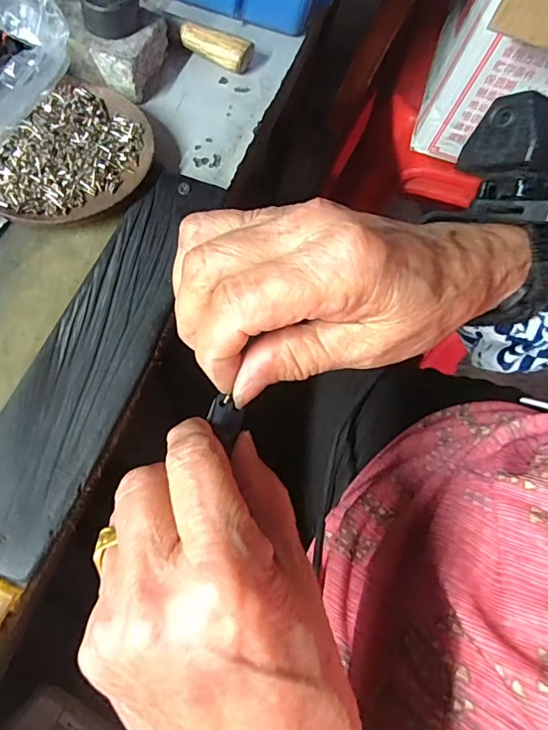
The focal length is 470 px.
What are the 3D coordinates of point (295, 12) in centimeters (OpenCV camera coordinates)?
(1.1, -26.4, 33.8)

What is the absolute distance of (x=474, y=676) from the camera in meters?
0.212

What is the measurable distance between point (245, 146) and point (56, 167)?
125 millimetres

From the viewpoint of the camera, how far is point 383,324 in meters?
0.177

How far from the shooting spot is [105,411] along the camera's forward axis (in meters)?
0.211

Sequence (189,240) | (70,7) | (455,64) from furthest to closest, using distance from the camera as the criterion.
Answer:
(455,64) > (70,7) > (189,240)

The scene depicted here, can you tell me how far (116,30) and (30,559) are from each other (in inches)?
12.64

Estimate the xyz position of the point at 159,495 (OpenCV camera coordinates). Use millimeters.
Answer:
(-40, 41, 151)

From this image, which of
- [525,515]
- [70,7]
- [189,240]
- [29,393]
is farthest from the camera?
[70,7]

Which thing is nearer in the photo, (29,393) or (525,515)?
(29,393)

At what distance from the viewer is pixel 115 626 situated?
0.129 meters

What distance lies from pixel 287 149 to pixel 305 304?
120.7 centimetres

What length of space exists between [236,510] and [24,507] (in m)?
0.108

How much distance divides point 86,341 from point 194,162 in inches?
5.77

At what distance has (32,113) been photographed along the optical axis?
0.829 feet

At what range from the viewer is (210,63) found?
1.074ft

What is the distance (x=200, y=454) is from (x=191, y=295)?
0.057 m

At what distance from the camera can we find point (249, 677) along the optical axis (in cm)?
12.6

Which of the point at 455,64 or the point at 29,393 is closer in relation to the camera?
the point at 29,393

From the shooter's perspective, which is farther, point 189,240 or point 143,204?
point 143,204

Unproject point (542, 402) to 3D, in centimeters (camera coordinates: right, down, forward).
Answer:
(19.4, 2.4, 41.4)

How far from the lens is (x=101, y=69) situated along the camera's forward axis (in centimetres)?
28.5

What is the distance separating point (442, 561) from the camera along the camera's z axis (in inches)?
9.70
